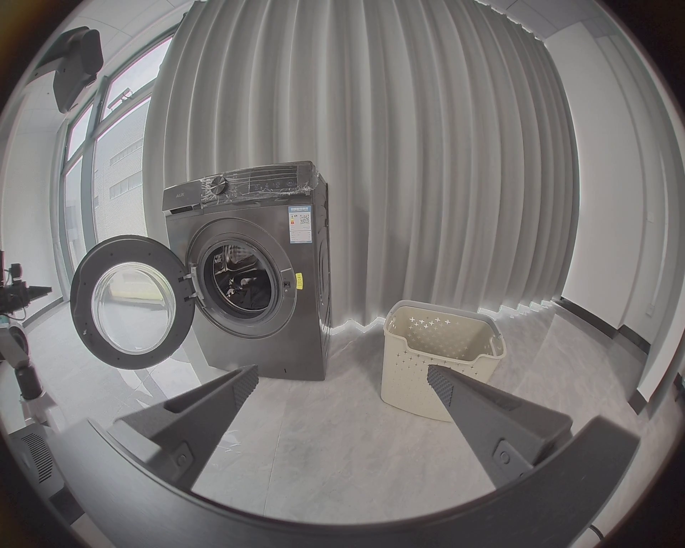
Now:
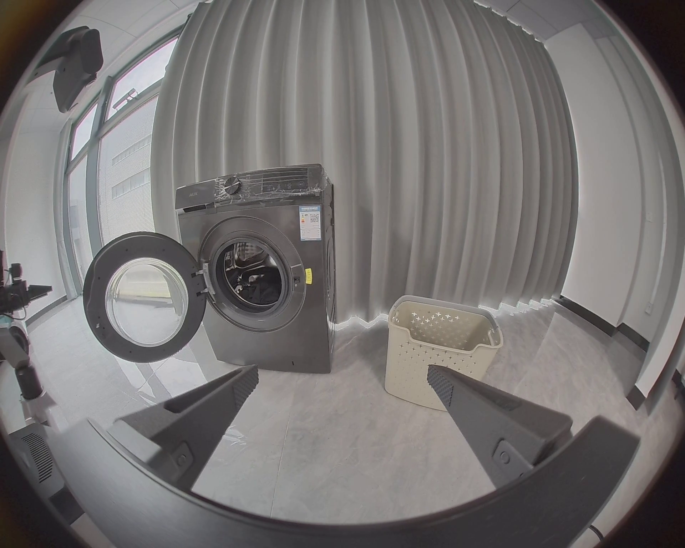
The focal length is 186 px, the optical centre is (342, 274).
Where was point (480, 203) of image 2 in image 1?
[480, 204]
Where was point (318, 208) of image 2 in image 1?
[308, 208]
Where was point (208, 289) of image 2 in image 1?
[196, 294]
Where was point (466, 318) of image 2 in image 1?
[466, 324]
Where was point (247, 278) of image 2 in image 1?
[239, 281]
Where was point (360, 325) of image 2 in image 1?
[356, 329]
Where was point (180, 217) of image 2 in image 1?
[168, 219]
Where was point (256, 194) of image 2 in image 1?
[243, 194]
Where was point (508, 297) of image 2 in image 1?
[508, 300]
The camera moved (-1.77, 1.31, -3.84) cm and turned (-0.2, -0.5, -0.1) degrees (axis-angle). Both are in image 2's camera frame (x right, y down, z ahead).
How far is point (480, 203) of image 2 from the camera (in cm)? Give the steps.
In image 1: (480, 204)
Lens distortion: too large to triangulate
Estimated depth ≈ 93.9 cm
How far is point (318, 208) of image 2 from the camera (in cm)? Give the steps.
In image 1: (308, 208)
Lens distortion: small
With the camera's turn undone = (308, 208) rotated by (0.2, 0.5, 0.1) degrees = (310, 207)
Shift in x = 310 - 318 = -8 px, too small to triangulate
Estimated depth ≈ 54.7 cm
